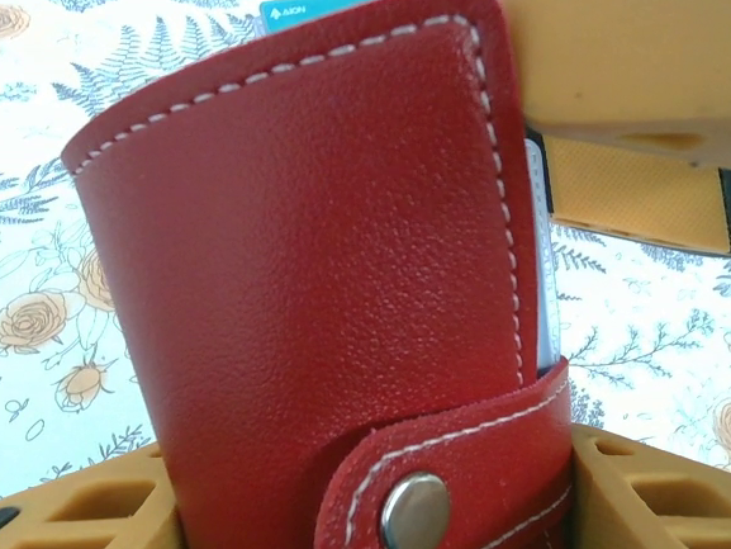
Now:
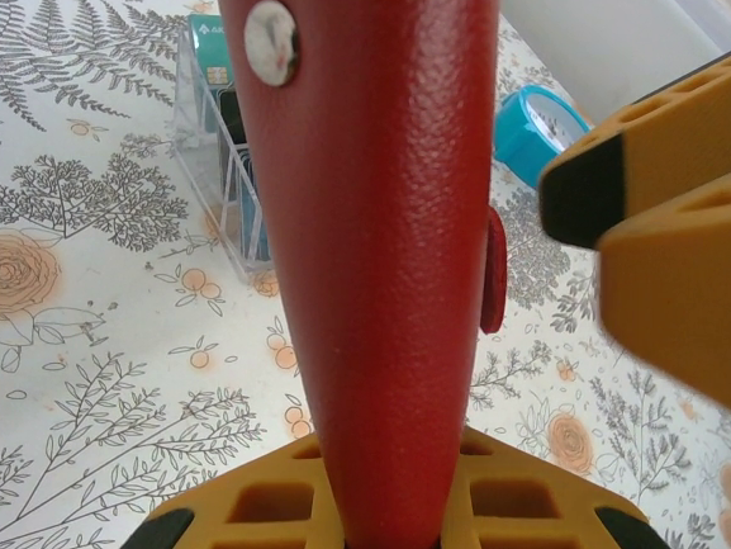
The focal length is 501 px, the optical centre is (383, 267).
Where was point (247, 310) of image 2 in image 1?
hidden
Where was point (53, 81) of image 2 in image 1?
hidden
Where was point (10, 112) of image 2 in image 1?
hidden
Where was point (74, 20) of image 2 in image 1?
[182, 38]
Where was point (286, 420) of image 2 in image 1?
hidden
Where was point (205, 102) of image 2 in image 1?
hidden
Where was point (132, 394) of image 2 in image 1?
hidden
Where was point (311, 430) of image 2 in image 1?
hidden
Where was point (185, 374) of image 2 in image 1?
hidden
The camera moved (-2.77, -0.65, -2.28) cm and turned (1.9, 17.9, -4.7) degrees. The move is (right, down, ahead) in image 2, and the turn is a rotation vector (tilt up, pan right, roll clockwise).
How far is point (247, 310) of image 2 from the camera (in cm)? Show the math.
Same point in image 1: hidden, so can't triangulate
Estimated depth ~ 25.8 cm
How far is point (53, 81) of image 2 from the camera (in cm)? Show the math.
Same point in image 1: hidden, so can't triangulate
Estimated depth ~ 26.7 cm
